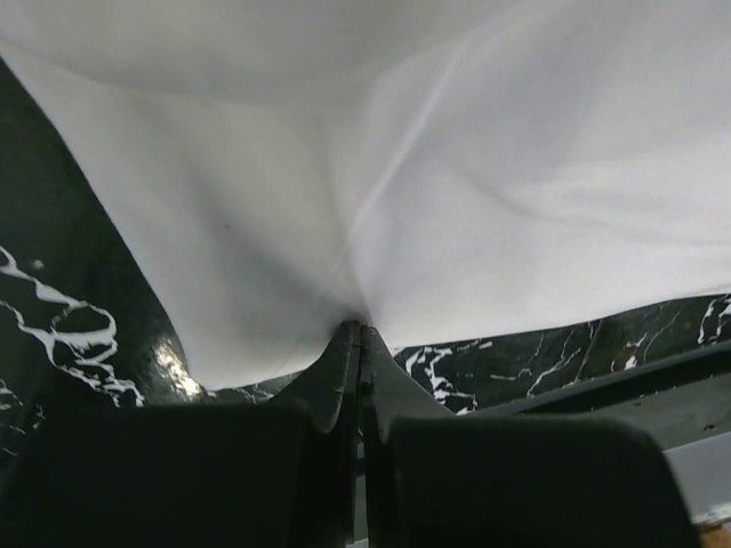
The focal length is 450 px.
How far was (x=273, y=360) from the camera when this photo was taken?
142mm

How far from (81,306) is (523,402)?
22.3 centimetres

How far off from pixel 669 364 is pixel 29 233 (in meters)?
0.319

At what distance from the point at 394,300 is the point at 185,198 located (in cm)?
7.0

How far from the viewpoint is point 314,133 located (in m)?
0.106

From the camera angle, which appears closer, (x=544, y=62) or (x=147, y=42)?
(x=147, y=42)

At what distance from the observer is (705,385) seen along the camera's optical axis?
29.5 centimetres

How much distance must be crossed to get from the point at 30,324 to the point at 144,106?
0.087 metres

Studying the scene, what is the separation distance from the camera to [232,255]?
0.118 metres

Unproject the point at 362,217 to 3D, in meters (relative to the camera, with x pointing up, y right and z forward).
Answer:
(0.017, -0.001, 0.124)

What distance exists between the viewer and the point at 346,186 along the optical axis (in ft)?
0.384

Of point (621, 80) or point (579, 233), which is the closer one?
point (621, 80)

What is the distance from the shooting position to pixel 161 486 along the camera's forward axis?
3.0 cm

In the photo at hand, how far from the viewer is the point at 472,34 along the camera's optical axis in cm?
9.8

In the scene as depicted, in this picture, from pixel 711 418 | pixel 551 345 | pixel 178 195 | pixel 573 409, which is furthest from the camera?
pixel 711 418

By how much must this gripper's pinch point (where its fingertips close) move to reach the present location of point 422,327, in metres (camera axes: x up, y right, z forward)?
(0.002, 0.021, 0.004)

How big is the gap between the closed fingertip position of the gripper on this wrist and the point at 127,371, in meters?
0.088

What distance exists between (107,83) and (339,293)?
0.258 ft

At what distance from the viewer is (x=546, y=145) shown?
0.122 meters

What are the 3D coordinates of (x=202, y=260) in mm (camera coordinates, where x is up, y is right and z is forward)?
(5, -43, 117)

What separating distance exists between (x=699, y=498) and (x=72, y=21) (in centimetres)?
71.6

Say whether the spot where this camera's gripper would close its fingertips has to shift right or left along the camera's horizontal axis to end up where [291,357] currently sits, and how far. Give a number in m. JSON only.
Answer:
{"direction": "left", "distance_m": 0.022}

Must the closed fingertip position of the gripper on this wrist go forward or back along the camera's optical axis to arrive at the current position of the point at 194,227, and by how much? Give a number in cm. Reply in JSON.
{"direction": "back", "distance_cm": 3.8}

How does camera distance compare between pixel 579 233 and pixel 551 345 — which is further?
pixel 551 345

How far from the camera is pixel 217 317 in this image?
12.8cm

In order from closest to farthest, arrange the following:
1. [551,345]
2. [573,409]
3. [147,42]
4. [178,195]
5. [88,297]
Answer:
[147,42]
[178,195]
[88,297]
[551,345]
[573,409]

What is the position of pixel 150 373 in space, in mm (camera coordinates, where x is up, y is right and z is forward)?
(-36, -81, 165)
